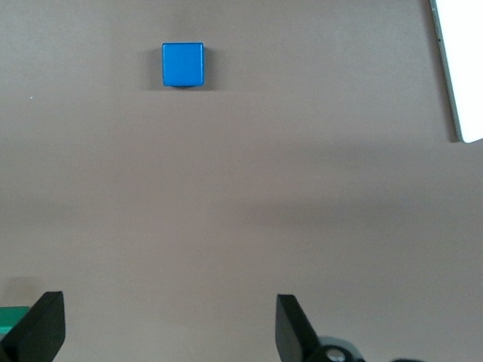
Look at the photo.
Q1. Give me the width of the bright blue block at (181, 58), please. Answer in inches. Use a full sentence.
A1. The physical width of the bright blue block at (181, 58) comes out to 1.9 inches.

